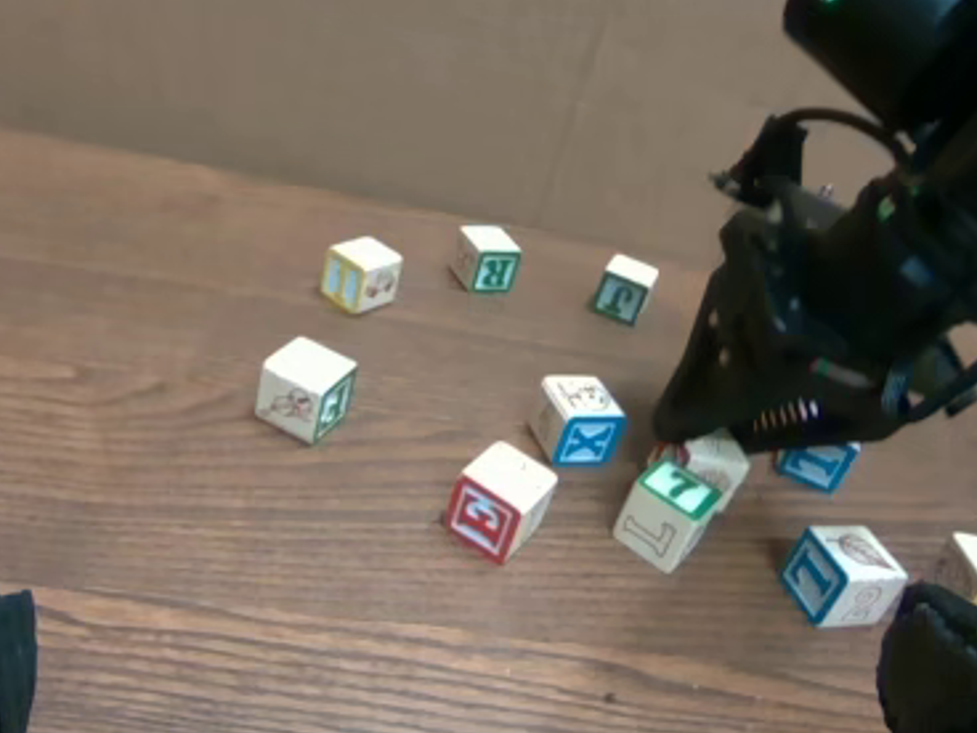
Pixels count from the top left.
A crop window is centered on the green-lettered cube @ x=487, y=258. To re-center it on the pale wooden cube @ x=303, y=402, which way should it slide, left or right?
Left
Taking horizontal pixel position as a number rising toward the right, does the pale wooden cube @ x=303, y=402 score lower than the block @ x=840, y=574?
Yes
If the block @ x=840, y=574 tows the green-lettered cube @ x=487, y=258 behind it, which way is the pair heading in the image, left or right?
Right
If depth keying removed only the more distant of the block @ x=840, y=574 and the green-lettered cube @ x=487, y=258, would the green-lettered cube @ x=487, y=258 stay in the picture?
No
